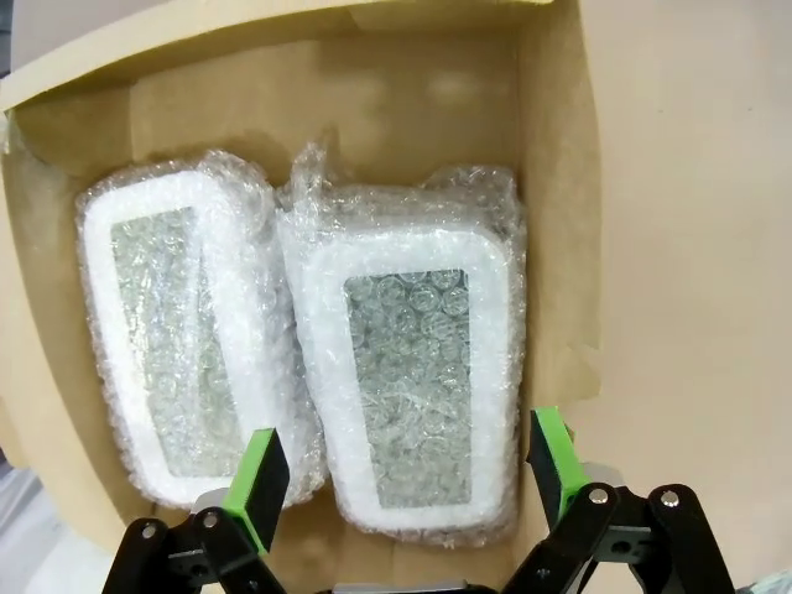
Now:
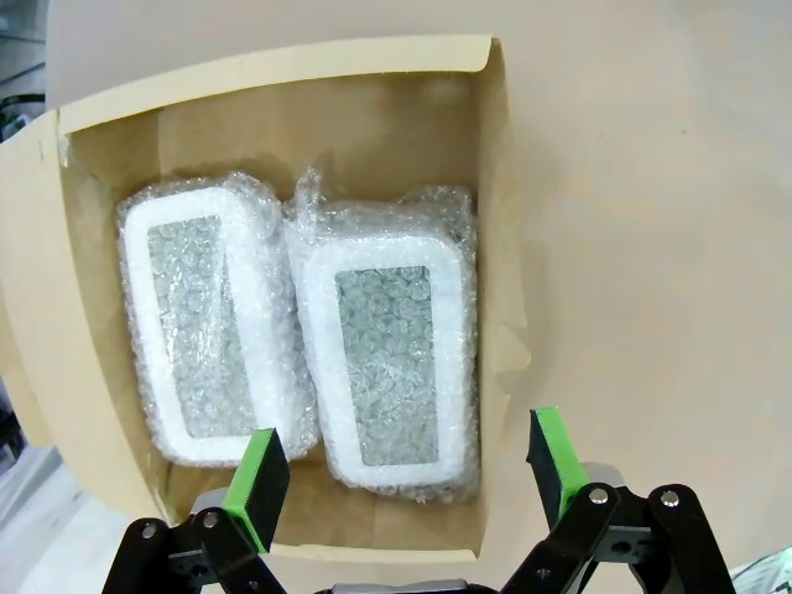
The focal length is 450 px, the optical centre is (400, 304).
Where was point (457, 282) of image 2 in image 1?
[503, 291]
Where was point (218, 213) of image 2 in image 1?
[193, 204]
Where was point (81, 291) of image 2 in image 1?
[31, 306]
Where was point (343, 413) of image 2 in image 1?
[356, 452]
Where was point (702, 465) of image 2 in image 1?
[746, 482]
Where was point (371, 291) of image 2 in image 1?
[393, 303]
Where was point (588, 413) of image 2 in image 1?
[635, 433]
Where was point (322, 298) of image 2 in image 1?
[327, 312]
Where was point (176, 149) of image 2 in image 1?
[150, 129]
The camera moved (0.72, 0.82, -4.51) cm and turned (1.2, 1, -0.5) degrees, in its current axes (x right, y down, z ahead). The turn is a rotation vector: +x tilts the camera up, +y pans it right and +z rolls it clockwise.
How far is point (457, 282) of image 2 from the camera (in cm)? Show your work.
Same point in image 1: (503, 291)
Lens distortion: small
Without the rotation = (503, 291) rotated by (-1.2, -1, 0.5) degrees = (495, 301)
Parallax in x = 495 - 457 = 38 px
Pixels from centre = 495 - 400 = 95 px
Depth = (focal length * move right - pixels from centre * move ahead) / parallax = (450 * 0.72 - 95 * (-4.51)) / 38 = (324 - (-428.45)) / 38 = 752.45 / 38 = 19.8 cm
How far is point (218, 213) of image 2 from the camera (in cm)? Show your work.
Same point in image 1: (193, 204)
Lens distortion: too large to triangulate
Depth ~ 18.7 cm
